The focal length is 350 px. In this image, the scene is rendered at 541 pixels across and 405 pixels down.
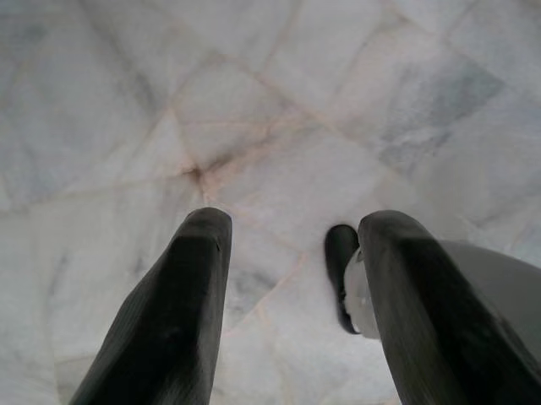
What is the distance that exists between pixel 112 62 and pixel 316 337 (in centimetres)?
65.8

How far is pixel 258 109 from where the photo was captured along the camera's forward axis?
64.7 centimetres

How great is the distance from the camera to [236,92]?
25.62 inches

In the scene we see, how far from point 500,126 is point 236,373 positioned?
0.663 m

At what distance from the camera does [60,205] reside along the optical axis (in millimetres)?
677

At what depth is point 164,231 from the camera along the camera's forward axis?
2.152 ft

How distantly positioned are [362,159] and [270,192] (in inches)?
7.08

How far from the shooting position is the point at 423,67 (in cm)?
63.1

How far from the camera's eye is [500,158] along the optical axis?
0.622m

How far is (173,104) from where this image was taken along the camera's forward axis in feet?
2.164

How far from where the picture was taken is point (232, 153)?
649mm

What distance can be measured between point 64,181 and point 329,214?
20.53 inches

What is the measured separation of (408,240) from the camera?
0.251 feet

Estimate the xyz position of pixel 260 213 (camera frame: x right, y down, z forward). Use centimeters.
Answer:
(-2.5, 1.9, 64.2)

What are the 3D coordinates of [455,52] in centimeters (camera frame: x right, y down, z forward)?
(33.2, -27.6, 62.9)

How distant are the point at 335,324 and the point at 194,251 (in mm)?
605

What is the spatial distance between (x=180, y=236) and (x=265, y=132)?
0.584m

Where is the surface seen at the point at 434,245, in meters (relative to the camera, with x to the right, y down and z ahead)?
(0.034, 0.009, 0.074)
